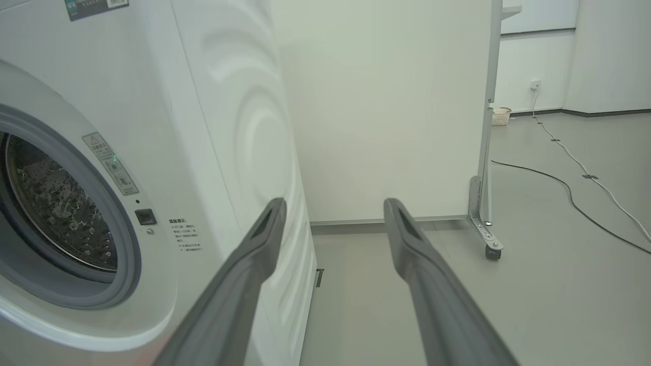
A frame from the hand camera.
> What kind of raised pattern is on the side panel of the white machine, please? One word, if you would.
Wavy
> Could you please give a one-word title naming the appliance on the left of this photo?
Washer
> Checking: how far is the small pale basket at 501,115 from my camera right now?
264.3 centimeters.
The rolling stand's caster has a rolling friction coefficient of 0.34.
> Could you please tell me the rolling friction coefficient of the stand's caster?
The caster's rolling friction coefficient is 0.34.
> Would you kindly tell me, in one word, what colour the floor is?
Grey
